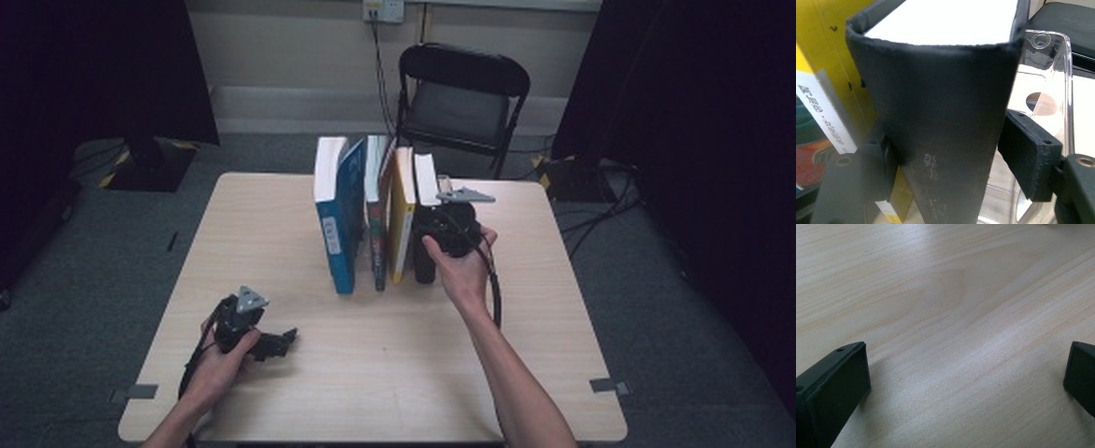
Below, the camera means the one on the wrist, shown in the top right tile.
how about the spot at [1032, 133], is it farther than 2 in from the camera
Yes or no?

yes

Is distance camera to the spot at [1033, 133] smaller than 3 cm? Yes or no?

no

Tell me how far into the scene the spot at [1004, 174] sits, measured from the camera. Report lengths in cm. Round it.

24 cm from the camera.

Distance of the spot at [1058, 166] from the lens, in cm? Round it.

7 cm from the camera.

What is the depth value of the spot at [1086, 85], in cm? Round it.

That's 34 cm.

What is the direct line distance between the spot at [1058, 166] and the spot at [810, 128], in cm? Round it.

About 13 cm, straight-line.

